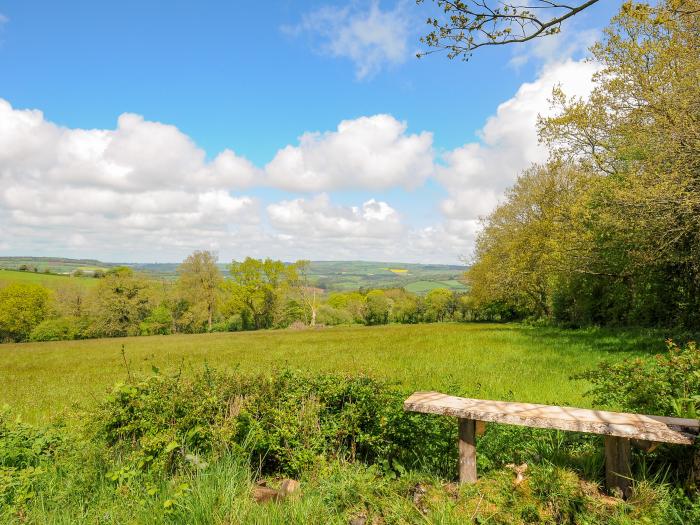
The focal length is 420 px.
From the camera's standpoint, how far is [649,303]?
21656mm

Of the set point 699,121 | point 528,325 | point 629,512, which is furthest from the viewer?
point 528,325

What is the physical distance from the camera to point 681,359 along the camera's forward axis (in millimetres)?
5090

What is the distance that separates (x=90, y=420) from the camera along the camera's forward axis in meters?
5.67

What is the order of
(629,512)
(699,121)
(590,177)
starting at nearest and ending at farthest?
(629,512)
(699,121)
(590,177)

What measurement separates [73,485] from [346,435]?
3.22m

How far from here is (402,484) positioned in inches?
176

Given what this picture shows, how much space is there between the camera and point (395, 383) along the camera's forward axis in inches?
234

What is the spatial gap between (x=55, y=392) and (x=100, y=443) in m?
9.33

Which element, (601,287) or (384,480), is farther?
(601,287)

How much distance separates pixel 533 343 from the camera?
19.8 meters

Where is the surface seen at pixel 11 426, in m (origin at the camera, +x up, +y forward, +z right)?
(-2.48, 6.29, -5.13)

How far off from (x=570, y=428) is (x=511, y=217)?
3558 centimetres

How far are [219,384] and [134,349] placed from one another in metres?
26.7

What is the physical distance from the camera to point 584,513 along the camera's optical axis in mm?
3672

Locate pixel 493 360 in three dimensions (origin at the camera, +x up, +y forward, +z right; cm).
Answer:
(-339, 1434, 496)

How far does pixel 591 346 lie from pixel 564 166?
726 inches

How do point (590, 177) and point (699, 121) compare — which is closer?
point (699, 121)

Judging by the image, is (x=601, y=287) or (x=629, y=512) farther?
(x=601, y=287)

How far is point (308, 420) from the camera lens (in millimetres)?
5340

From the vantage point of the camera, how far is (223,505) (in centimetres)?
405

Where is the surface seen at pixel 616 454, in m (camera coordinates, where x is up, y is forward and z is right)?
(-1.83, 3.96, 2.54)

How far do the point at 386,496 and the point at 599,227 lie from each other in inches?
720
